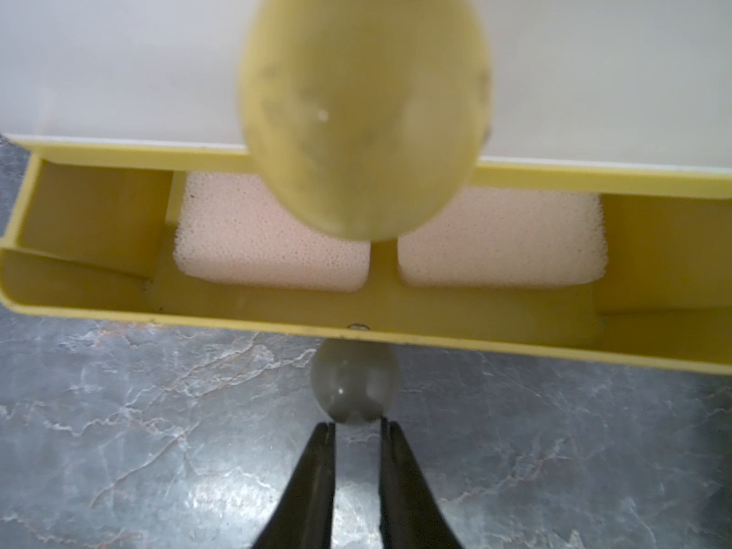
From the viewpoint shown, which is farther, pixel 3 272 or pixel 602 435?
pixel 602 435

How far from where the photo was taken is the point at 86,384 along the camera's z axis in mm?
135

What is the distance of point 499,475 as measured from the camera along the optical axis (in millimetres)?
130

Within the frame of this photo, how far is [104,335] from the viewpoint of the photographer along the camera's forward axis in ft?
0.45

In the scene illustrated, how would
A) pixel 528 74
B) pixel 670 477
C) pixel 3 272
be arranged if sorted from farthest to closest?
pixel 670 477
pixel 3 272
pixel 528 74

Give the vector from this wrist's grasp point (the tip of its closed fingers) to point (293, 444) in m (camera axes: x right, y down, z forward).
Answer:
(-0.028, 0.019, 0.035)

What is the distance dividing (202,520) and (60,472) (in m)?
0.07

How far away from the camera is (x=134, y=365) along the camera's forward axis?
13.6 centimetres

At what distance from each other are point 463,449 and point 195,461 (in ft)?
0.37

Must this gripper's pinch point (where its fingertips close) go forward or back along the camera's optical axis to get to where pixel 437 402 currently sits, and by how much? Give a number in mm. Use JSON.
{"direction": "forward", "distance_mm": 38}

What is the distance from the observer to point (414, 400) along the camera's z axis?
13.4 centimetres

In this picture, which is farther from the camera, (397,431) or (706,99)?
(397,431)

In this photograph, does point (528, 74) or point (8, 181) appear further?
point (8, 181)

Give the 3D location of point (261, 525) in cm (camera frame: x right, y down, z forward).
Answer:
(-4.3, 9.6, 12.7)

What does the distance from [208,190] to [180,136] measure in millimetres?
56

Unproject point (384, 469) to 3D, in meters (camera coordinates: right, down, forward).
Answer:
(0.005, 0.049, 0.084)

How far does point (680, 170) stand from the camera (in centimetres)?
7.0

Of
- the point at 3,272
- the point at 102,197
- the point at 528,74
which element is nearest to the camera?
the point at 528,74

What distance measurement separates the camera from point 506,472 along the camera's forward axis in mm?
130

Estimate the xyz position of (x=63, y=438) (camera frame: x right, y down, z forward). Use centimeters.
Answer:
(-13.4, 6.8, 13.2)

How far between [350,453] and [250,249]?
89 millimetres

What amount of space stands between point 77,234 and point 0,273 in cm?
2.3

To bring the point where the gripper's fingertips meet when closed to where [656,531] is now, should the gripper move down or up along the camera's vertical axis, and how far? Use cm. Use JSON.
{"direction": "down", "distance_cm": 4.5}

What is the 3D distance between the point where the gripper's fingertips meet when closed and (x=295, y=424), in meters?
0.05

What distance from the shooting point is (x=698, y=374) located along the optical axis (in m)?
0.14

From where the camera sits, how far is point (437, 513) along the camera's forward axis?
0.07 metres

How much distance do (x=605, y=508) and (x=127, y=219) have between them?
0.22 metres
